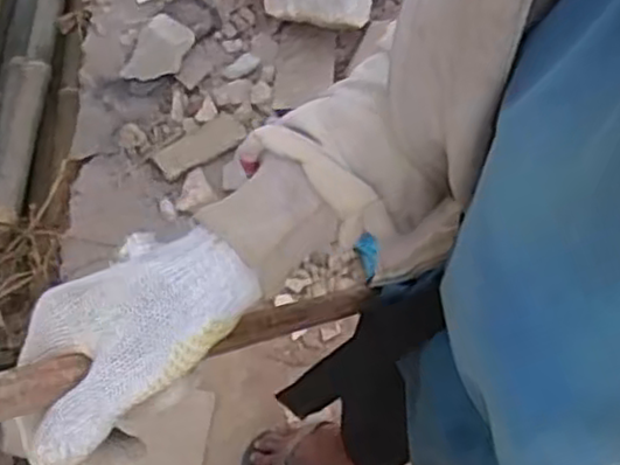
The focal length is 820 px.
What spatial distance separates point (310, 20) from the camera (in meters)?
1.557

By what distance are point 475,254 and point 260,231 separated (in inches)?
4.49

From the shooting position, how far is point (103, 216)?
1.473 m

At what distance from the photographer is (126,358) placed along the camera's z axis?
14.86 inches

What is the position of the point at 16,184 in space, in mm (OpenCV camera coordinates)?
(-578, -96, 1577)

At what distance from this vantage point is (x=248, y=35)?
1616 mm

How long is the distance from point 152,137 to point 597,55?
1.331 meters

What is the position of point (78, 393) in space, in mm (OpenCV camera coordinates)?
(-105, 73, 368)

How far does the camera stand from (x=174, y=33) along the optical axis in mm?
1527

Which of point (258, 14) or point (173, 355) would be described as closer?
point (173, 355)

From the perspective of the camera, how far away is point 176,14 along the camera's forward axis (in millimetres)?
1569

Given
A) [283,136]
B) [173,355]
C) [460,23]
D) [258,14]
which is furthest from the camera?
[258,14]

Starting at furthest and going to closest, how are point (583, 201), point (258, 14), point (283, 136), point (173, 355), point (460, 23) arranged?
point (258, 14) → point (283, 136) → point (173, 355) → point (460, 23) → point (583, 201)

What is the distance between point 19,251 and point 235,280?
1287 millimetres

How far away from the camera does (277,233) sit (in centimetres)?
40.8

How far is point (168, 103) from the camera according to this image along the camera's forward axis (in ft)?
5.036

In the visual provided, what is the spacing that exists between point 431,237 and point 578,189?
0.997 ft

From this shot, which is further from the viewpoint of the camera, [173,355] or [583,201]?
[173,355]

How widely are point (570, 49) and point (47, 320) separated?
10.36 inches

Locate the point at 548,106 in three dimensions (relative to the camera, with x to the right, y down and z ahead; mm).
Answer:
(78, -41, 273)

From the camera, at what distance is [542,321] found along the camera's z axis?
0.282 metres

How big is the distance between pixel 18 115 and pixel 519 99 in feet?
4.993

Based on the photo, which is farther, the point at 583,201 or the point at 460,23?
the point at 460,23
